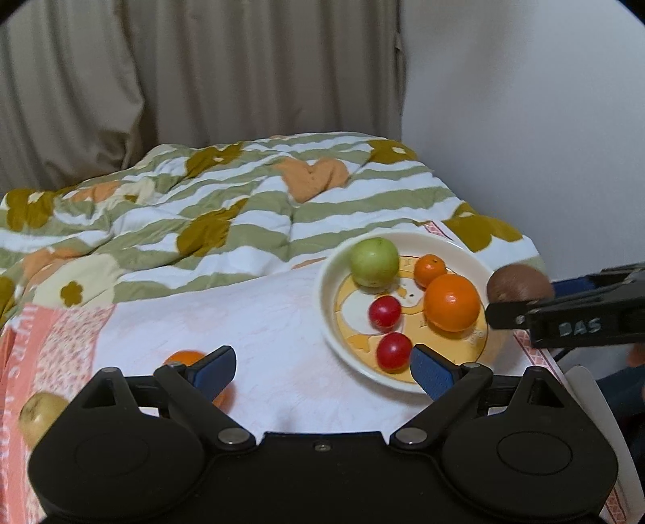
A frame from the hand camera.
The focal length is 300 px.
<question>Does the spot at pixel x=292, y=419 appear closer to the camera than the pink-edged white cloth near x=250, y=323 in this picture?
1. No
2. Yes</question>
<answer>2</answer>
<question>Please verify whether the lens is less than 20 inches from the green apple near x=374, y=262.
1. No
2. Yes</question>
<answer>2</answer>
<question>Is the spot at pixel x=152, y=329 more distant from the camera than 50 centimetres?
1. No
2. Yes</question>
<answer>1</answer>
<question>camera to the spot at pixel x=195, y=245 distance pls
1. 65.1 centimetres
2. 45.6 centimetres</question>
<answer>1</answer>
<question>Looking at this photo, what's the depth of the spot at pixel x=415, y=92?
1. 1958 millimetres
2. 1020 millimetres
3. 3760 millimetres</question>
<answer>2</answer>
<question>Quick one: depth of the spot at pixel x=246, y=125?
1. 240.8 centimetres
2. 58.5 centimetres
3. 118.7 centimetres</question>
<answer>3</answer>
